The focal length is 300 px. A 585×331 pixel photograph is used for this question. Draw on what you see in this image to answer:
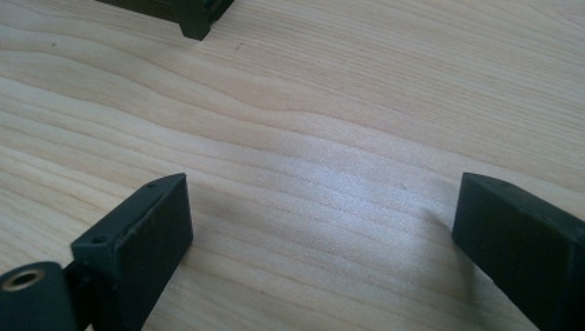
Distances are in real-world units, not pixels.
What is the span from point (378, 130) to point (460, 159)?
43mm

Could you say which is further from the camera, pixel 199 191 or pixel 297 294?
pixel 199 191

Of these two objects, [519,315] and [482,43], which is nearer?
[519,315]

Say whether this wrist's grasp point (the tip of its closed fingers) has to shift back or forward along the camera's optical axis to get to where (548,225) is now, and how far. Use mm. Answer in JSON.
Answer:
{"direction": "back", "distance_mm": 47}

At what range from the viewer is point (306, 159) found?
0.489 feet

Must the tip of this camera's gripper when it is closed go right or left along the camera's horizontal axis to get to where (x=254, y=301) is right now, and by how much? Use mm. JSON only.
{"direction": "left", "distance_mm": 24}

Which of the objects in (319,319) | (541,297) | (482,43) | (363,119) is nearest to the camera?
(541,297)

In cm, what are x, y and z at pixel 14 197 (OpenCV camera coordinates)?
(-12.8, 1.5, 13.7)

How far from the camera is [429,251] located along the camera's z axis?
12.8cm

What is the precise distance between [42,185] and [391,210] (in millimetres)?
163

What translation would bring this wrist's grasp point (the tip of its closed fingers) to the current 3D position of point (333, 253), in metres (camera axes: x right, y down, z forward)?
(0.008, 0.030, 0.015)

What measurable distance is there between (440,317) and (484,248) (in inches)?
1.81

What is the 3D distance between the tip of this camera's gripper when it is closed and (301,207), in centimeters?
2.8

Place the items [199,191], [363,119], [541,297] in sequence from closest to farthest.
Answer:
[541,297] → [199,191] → [363,119]

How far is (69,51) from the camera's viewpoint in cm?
18.3

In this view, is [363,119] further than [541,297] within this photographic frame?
Yes

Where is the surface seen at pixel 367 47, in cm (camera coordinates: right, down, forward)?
(4.7, -7.4, 18.8)

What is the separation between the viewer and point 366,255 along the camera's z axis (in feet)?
0.416

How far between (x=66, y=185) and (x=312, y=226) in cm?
11.7

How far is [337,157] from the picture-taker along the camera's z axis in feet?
0.491

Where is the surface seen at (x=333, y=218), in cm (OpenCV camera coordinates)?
(1.8, 2.4, 13.4)

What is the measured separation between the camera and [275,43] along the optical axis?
0.621ft

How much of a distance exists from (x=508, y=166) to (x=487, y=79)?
0.059 metres

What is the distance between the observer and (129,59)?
181 mm

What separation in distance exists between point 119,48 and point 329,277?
0.182m

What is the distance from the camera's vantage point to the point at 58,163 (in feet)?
0.480

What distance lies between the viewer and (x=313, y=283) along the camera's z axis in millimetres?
121
